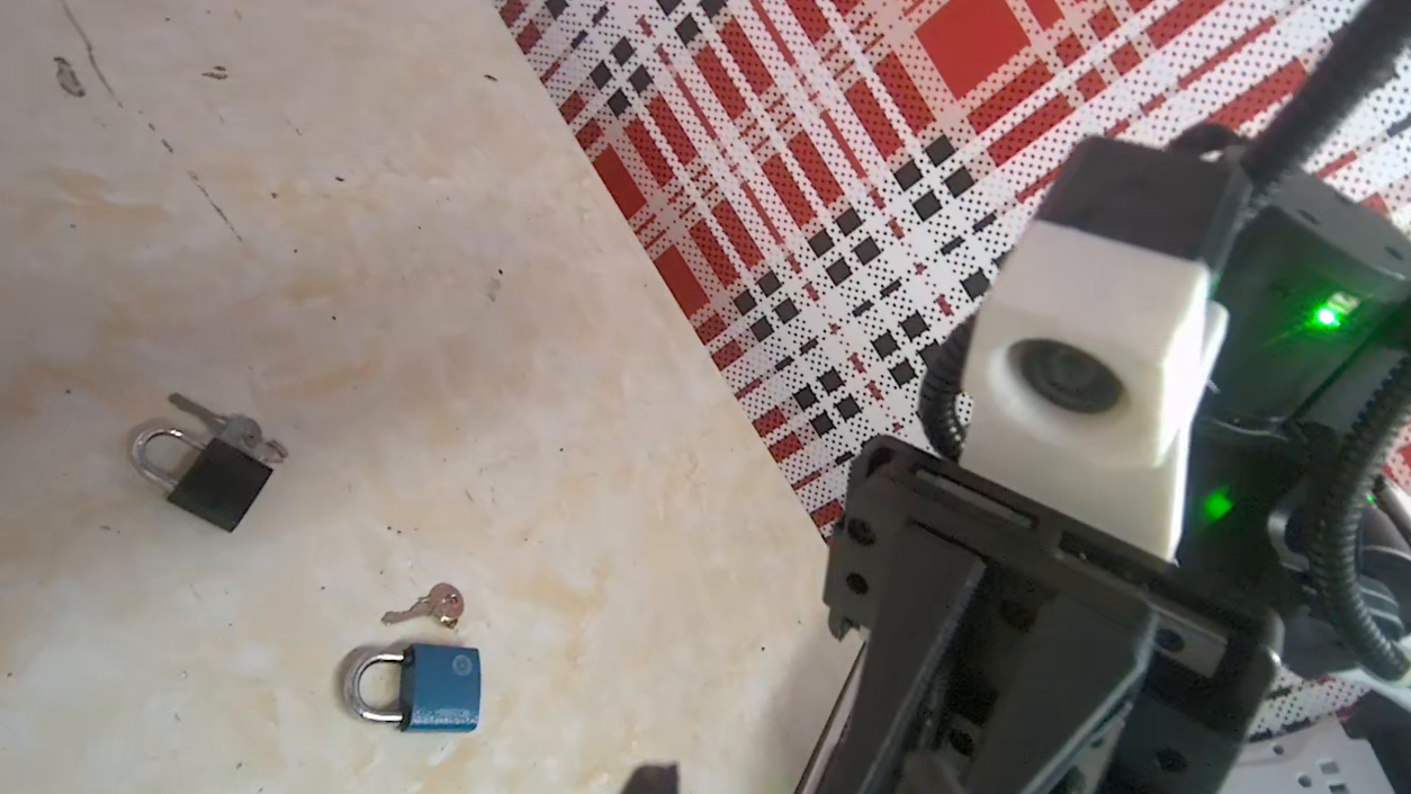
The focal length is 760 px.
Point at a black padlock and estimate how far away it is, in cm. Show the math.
Position in the image: (219, 483)
Opposite edges: (170, 503), (230, 414)
Span in the image = sqrt((230 - 170)**2 + (503 - 414)**2) = 107 px
Real span ~ 4.7 cm
Distance = focal length * real span / span in the image = 760 * 4.7 / 107 = 33.4 cm
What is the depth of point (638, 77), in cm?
74.6
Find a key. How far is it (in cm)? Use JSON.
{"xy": [445, 600], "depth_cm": 40.6}
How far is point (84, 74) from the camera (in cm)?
38.7
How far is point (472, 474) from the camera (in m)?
0.455
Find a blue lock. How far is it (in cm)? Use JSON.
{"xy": [437, 699], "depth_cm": 36.5}
